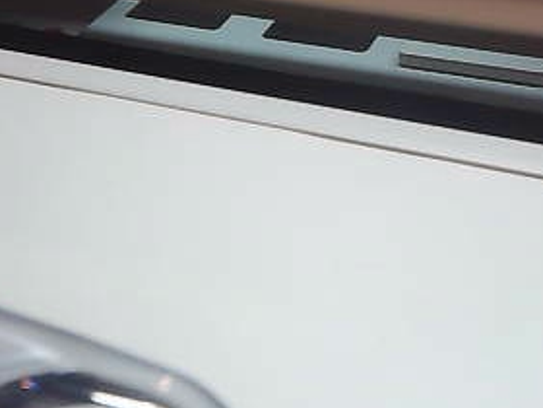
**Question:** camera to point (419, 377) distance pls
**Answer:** 20 centimetres

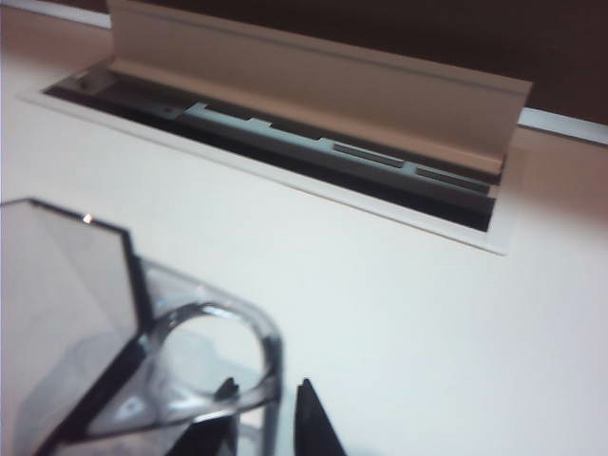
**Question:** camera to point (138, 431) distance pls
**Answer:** 17 centimetres

